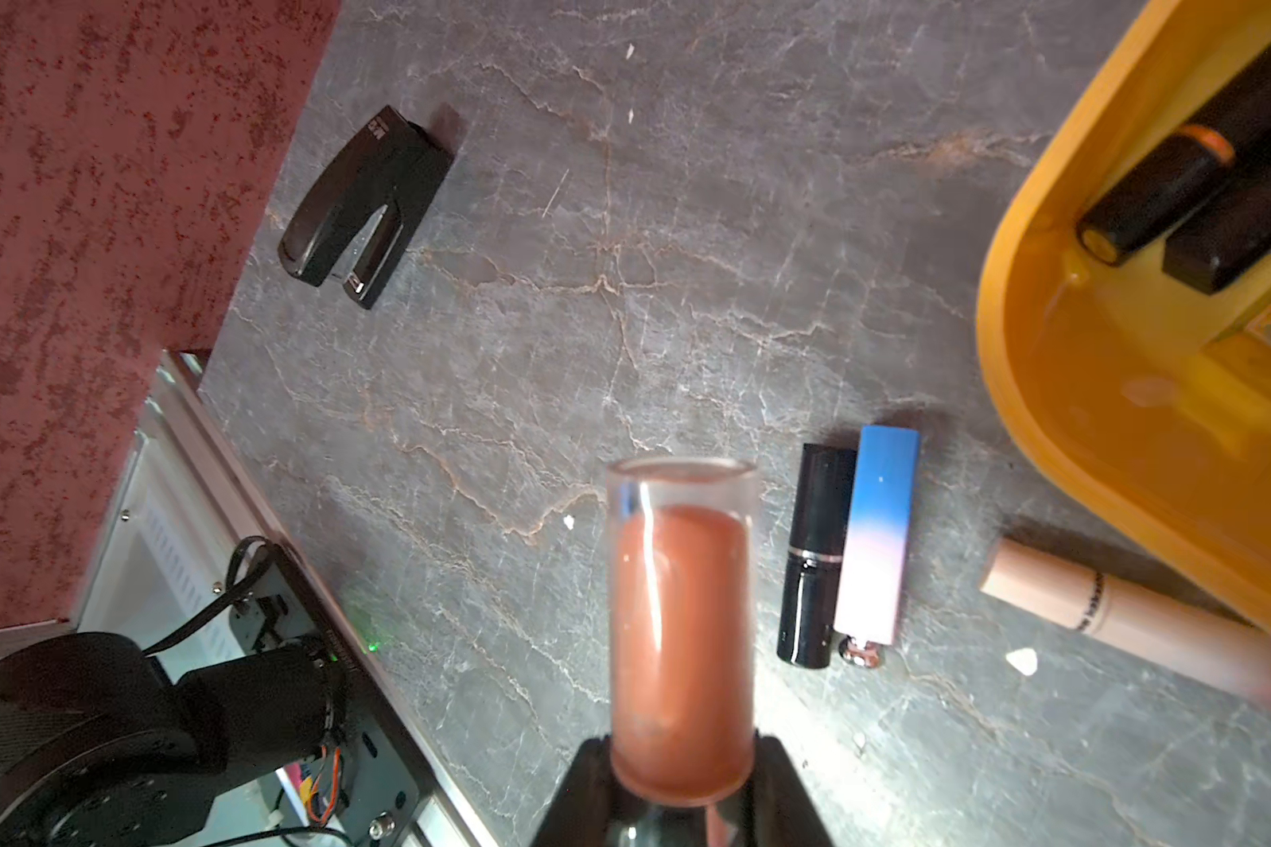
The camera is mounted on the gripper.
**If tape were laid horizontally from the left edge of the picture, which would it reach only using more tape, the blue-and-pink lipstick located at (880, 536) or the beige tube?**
the beige tube

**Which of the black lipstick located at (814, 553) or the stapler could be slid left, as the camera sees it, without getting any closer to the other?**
the stapler

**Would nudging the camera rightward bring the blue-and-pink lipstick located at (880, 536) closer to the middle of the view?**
yes

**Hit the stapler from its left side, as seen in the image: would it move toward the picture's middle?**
yes

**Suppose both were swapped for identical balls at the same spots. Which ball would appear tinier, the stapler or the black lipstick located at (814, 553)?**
the stapler

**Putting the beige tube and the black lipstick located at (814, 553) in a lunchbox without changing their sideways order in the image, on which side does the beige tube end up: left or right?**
right

